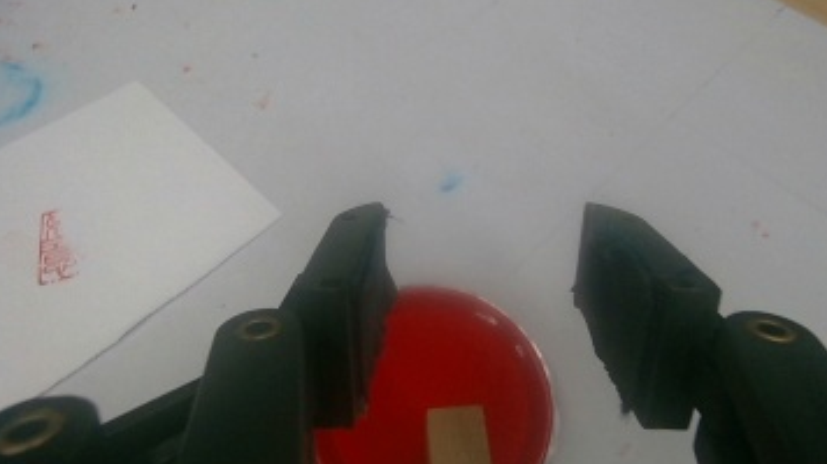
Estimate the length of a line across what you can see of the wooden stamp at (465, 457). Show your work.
Real size ≈ 1.5 cm
Edge pixels: (427, 460), (488, 456)
Size in the image = √((488 − 427)² + (460 − 456)²) = 61 px
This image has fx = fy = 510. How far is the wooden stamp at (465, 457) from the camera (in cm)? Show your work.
Distance = focal length × real size ÷ size in the image = 510 × 1.5 ÷ 61 = 12.5 cm
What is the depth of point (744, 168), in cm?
24.3
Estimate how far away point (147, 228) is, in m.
0.192
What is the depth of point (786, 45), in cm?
30.2
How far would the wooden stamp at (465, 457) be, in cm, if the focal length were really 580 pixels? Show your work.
Distance = focal length × real size ÷ size in the image = 580 × 1.5 ÷ 61 = 14.3 cm
